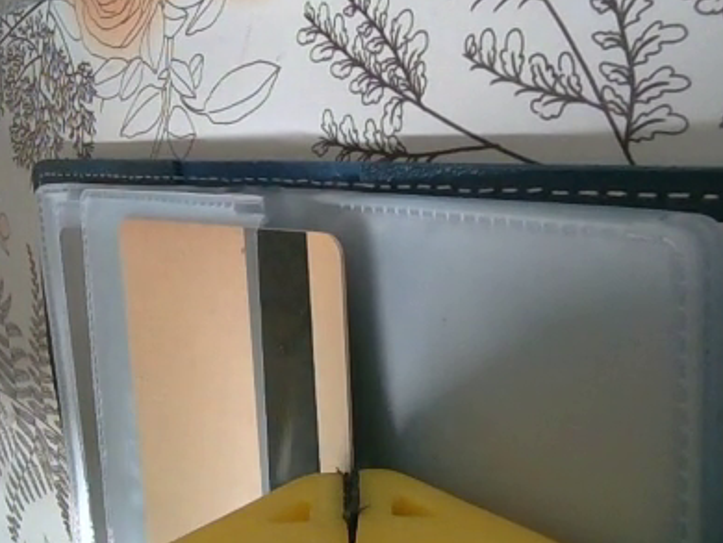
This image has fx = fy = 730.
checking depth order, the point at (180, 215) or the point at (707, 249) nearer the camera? the point at (707, 249)
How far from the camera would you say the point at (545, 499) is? 8.2 centimeters
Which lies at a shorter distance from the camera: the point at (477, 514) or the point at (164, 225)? the point at (477, 514)
